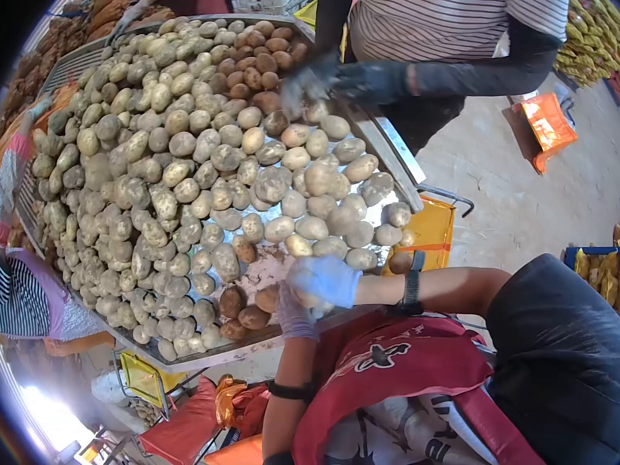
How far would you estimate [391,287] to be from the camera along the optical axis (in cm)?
32.9

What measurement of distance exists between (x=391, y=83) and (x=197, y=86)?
1.402ft

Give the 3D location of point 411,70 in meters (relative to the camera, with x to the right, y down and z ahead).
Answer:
(0.168, -0.283, 0.315)

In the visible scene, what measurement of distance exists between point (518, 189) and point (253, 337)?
6.435 feet

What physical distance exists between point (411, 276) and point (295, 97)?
34.2cm

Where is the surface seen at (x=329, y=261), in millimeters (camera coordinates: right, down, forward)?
(29, 44, 357)

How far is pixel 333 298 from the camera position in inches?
13.10

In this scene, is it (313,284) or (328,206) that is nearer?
(313,284)

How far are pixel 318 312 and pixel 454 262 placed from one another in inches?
47.60

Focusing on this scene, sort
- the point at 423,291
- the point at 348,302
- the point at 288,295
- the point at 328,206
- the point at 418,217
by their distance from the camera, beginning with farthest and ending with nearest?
1. the point at 418,217
2. the point at 328,206
3. the point at 288,295
4. the point at 348,302
5. the point at 423,291

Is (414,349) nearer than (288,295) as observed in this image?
Yes

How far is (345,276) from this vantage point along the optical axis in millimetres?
344

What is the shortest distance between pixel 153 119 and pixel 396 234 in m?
0.568

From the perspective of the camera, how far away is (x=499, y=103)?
1.326m

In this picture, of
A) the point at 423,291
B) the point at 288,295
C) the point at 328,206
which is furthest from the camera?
the point at 328,206

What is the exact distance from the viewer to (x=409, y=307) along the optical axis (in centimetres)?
31.9

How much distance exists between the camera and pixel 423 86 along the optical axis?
1.047ft

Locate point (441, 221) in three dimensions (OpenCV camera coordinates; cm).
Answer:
(42.1, -3.5, 68.5)

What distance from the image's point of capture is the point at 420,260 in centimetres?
34.8

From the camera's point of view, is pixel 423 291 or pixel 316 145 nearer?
pixel 423 291

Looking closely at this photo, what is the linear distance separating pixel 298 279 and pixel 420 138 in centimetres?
53.5

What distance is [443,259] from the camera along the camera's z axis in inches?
21.25

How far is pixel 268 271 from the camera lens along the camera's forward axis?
0.513m
